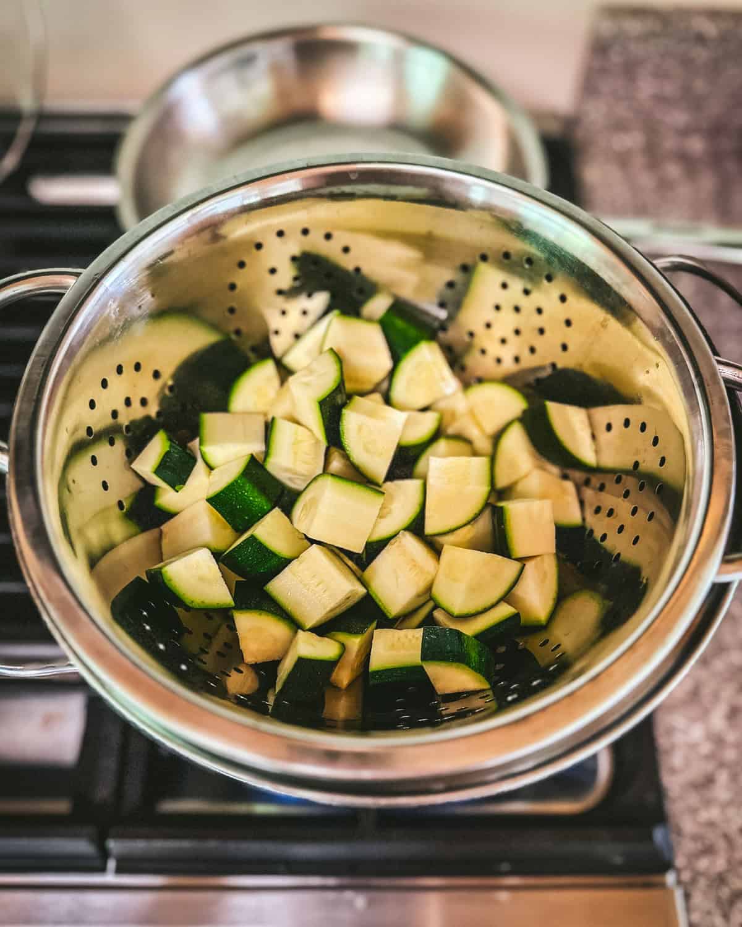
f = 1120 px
[INFO] the chopped zucchini chunk at [315, 588] width estimate: 2.7 centimeters
[INFO] range to the stainless steel pot at [316, 112]: 58.5 centimeters
